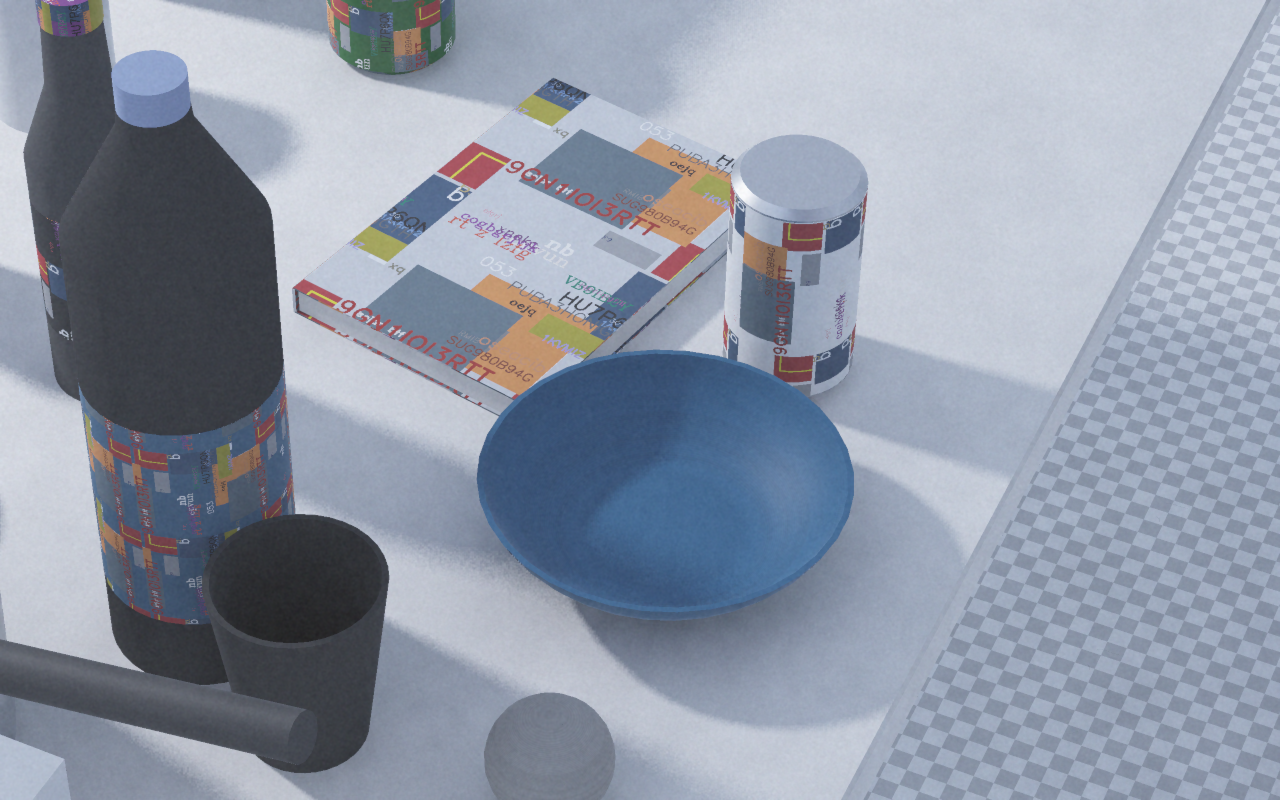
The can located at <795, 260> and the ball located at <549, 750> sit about 0.30 m from each other.
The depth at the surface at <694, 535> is 1.49 m.
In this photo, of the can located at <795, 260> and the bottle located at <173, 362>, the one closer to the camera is the bottle.
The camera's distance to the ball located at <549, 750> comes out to 1.33 m.
